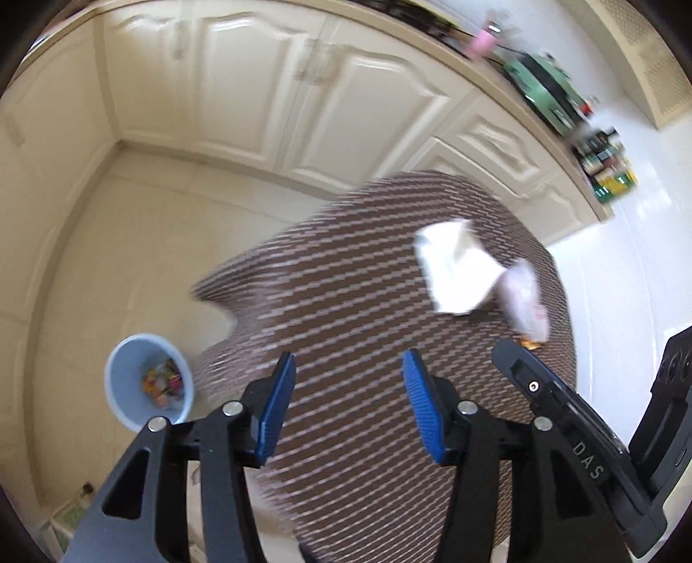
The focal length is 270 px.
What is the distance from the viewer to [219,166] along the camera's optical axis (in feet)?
3.047

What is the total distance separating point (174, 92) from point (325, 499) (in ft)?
3.447

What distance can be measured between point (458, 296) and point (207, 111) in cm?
91.5

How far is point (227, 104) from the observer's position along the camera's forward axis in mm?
626

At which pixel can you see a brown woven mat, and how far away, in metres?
(346, 282), 0.227 metres

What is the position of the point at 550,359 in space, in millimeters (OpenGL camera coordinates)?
(329, -115, -326)

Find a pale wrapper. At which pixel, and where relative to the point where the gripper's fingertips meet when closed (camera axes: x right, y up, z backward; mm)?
[525,298], offset (209, 22, -132)

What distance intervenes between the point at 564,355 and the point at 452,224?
0.355m

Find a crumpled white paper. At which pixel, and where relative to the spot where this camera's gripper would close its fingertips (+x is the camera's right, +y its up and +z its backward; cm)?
[454, 269], offset (10.1, 5.3, -10.7)

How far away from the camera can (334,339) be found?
20.9cm

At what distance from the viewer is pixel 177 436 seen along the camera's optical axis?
0.198ft

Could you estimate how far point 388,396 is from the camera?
21.0cm

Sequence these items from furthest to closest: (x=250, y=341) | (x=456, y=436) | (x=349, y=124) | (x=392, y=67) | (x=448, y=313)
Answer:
(x=349, y=124) > (x=392, y=67) > (x=448, y=313) > (x=250, y=341) > (x=456, y=436)

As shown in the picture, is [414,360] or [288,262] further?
[288,262]

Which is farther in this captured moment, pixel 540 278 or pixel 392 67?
pixel 392 67

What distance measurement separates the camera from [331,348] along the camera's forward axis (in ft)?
0.673

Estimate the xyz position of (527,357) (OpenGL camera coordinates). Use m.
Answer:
(0.099, -0.038, -0.118)

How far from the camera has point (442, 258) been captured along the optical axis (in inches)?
9.64

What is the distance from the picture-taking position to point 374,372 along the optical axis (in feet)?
0.697

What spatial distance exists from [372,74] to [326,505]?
803 mm
